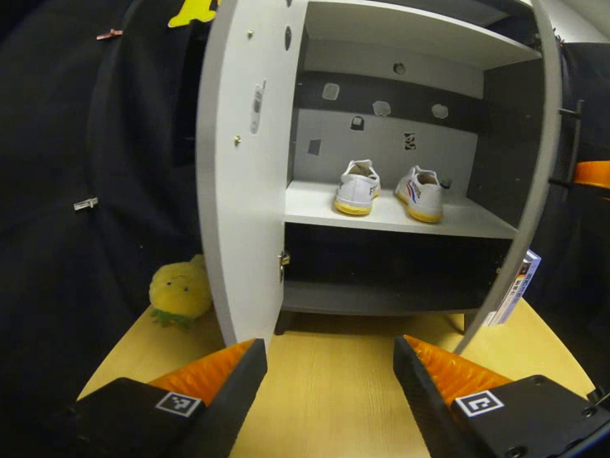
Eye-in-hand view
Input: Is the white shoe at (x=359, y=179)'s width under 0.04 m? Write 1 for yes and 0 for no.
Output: 0
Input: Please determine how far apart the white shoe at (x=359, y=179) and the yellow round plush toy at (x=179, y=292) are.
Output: 0.460 m.
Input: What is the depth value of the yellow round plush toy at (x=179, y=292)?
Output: 0.497 m.
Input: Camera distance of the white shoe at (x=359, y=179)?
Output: 0.436 m.
